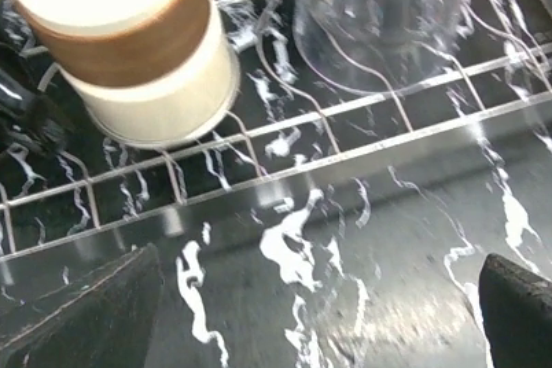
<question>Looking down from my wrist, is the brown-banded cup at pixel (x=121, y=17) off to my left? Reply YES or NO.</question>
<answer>YES</answer>
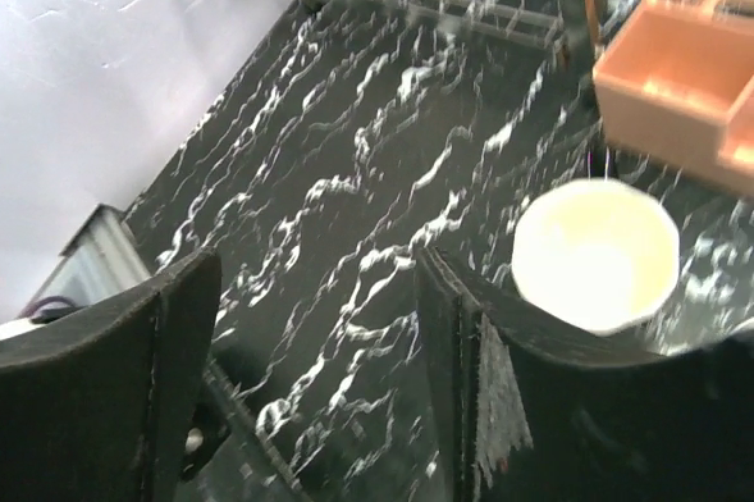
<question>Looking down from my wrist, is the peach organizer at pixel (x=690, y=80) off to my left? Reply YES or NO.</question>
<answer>NO</answer>
